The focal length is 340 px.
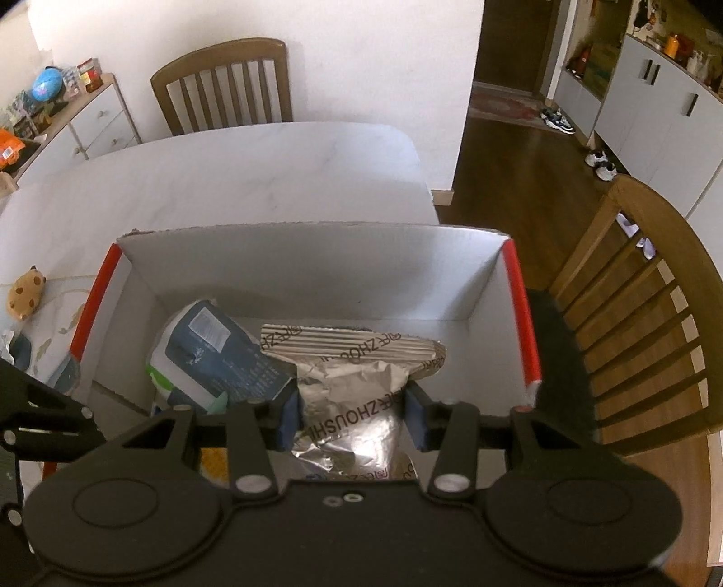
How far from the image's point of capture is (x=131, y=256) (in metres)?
0.22

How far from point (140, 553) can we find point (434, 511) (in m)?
0.05

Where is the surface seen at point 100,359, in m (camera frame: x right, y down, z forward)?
(-0.184, 0.032, 0.179)

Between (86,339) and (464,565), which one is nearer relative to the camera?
(464,565)

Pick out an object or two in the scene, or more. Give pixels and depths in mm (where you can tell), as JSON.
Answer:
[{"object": "box", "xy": [316, 271]}, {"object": "wooden chair", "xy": [642, 316]}, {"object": "white table", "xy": [249, 172]}, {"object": "cookie-shaped toy", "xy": [25, 294]}, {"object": "crumpled silver foil bag", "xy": [348, 393], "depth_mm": 117}]

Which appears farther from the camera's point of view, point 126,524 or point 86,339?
point 86,339

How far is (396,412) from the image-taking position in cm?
12.1

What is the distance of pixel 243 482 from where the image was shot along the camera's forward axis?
0.06 m

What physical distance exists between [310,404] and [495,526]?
0.08 m

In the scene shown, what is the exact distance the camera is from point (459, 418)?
87 millimetres

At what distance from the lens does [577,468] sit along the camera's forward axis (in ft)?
0.18

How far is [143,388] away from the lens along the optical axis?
8.98 inches

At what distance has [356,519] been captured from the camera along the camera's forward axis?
0.161 ft

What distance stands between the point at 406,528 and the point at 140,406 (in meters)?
0.26

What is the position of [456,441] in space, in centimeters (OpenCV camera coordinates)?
(2.2, 3.1, 7.5)

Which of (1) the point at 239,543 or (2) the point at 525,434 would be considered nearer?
(1) the point at 239,543

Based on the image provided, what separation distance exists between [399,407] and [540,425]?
55mm

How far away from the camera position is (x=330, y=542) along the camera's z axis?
0.04 meters
